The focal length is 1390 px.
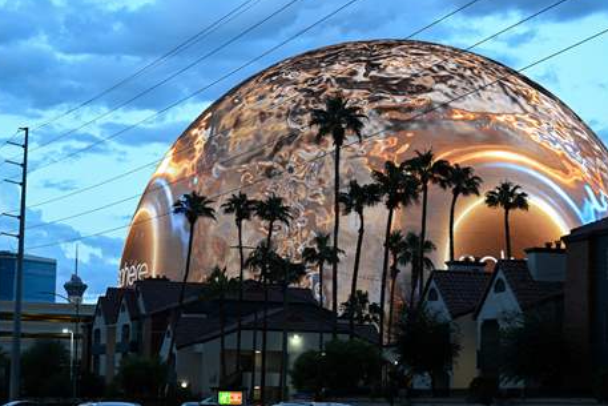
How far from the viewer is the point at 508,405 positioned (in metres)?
65.6

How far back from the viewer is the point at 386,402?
262ft

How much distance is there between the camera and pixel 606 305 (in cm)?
6911

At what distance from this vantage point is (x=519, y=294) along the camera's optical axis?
3049 inches

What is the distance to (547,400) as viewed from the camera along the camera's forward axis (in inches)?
2415

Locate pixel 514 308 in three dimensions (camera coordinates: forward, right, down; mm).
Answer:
(77450, 11760, 5881)

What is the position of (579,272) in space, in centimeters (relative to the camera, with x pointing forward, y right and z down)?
(7151, 1424, 358)

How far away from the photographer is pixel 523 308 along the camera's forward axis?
75.9 metres

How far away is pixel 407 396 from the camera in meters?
78.8

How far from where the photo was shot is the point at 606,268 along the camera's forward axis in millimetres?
69730

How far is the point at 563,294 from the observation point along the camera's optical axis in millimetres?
75572

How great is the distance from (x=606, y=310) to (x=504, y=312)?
791 cm

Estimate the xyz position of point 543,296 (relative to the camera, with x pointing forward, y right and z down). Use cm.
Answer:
(7734, 1339, 521)

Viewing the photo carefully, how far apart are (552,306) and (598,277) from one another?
5.44 meters

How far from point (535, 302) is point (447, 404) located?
8.10 m
